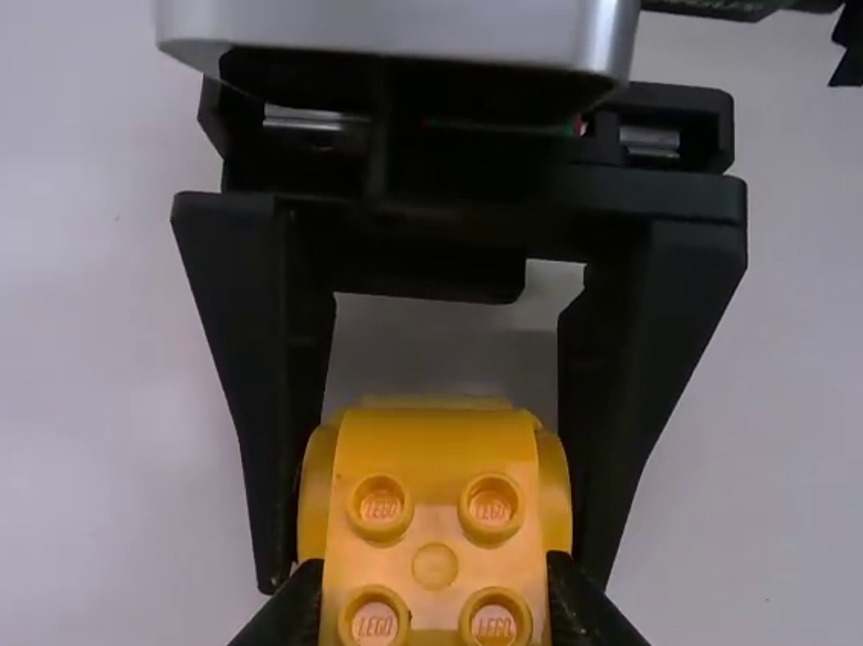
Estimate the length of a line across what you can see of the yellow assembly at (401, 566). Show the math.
Physical span ≈ 3.2 cm
Opposite edges: (323, 566), (546, 566)
Apparent span = 546 − 323 = 223 px
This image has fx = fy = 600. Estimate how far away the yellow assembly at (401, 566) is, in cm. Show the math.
Distance from the camera = focal length × physical span / apparent span = 600 × 3.2 / 223 = 8.6 cm
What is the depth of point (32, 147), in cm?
21.7
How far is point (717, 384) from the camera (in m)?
0.170
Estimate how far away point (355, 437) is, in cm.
9.6
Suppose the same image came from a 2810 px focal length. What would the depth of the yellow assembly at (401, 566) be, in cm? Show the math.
Distance from the camera = focal length × physical span / apparent span = 2810 × 3.2 / 223 = 40.3 cm
